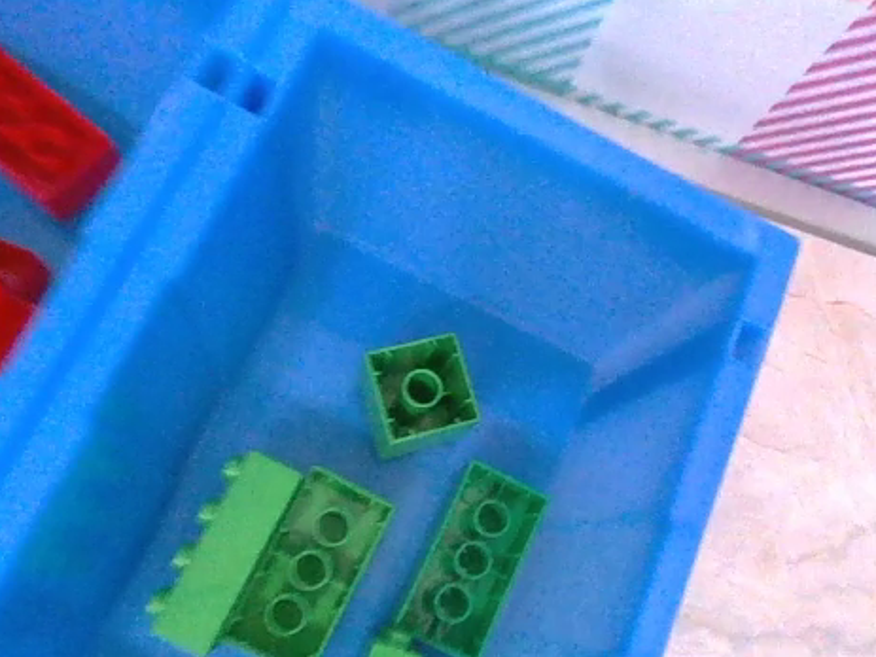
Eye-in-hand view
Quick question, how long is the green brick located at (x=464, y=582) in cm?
6.3
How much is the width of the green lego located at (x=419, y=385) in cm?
3.4
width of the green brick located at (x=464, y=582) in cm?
3.1
